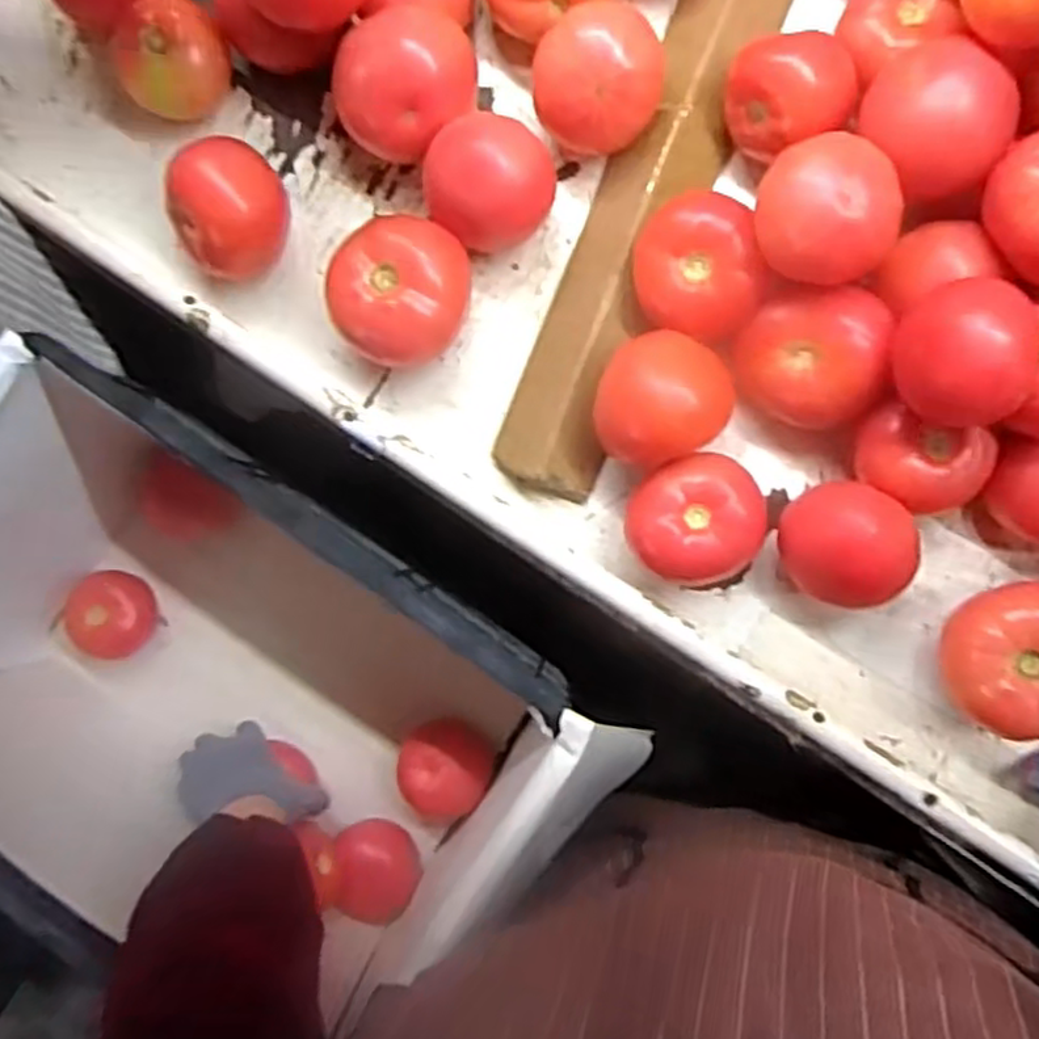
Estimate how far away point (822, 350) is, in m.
0.489
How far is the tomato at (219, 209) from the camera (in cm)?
55.0
